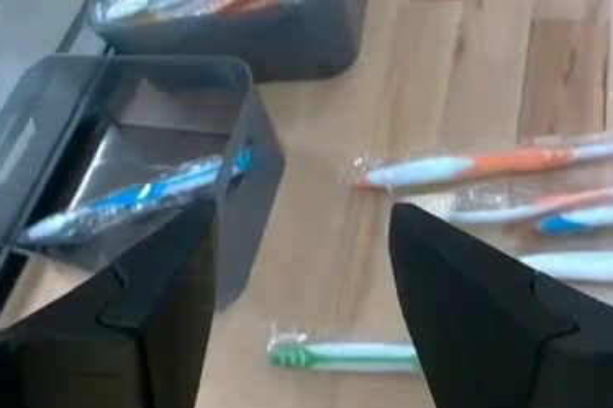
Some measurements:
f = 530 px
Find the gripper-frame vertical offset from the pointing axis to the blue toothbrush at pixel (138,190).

Down 0.102 m.

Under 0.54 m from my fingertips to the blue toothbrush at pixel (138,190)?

Yep.

